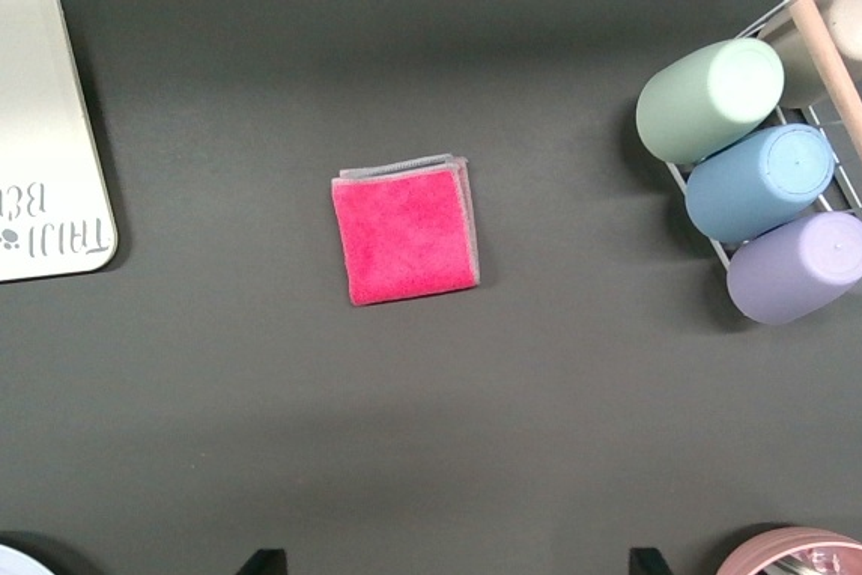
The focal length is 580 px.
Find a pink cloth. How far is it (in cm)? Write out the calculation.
Location: (406, 222)
Opposite edges: (396, 164), (417, 295)
Apparent span = √((417 − 396)² + (295 − 164)²) = 133 px
Physical span ≈ 12.1 cm
Distance = focal length × physical span ÷ apparent span = 580 × 12.1 ÷ 133 = 52.8 cm
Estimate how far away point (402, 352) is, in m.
0.574
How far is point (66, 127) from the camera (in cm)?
53.5
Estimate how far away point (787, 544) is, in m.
0.544
